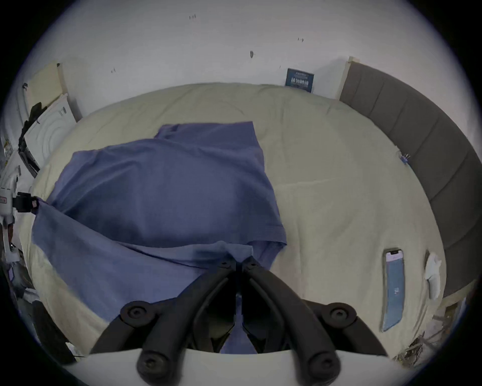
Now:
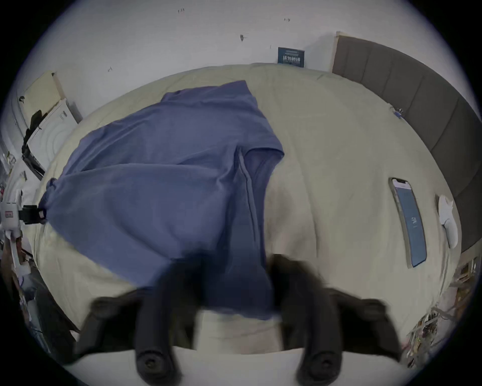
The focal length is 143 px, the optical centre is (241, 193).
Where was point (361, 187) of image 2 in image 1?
[354, 269]
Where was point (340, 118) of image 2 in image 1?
[349, 177]
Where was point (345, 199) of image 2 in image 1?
[336, 286]
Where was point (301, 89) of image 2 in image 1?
[310, 131]
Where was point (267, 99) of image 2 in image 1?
[274, 149]
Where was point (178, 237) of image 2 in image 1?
hidden
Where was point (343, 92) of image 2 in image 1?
[352, 132]
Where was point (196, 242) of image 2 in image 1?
hidden
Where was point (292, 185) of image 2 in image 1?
[289, 277]
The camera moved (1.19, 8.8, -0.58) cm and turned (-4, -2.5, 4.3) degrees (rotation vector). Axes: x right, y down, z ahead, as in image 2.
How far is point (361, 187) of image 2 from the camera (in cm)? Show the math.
In image 1: (354, 269)
Lens distortion: too large to triangulate
Estimated depth ≈ 13.8 cm
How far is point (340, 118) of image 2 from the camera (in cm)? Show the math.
In image 1: (349, 177)
Lens distortion: too large to triangulate
Estimated depth ≈ 21.1 cm
